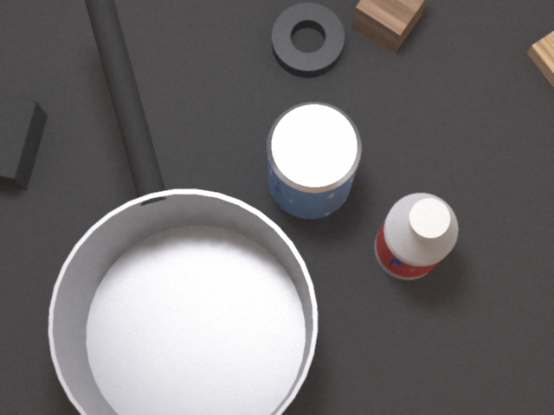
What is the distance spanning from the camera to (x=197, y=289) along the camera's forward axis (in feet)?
2.69

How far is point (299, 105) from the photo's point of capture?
0.74 metres

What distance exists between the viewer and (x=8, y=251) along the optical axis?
0.83m

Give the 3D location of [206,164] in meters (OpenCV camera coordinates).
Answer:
(-0.063, -0.038, 0.847)

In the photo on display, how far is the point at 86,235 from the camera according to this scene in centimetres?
71.7

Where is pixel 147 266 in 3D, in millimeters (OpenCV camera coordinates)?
(-113, 52, 824)

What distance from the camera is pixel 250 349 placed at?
0.81 m

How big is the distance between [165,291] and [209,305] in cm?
3.9

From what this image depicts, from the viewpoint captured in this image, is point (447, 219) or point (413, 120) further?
point (413, 120)

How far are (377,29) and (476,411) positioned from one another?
0.34m

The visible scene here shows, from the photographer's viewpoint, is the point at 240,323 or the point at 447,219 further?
the point at 240,323

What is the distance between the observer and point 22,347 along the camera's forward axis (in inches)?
32.01

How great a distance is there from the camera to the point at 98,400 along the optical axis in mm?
766

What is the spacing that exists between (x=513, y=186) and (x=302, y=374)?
0.922 ft

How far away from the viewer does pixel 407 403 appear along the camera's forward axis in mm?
803

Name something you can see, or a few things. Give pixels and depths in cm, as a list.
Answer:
- pot (177, 290): 81.9 cm

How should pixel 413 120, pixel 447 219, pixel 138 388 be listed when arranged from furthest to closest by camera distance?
pixel 413 120, pixel 138 388, pixel 447 219

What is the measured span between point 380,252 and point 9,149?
327mm
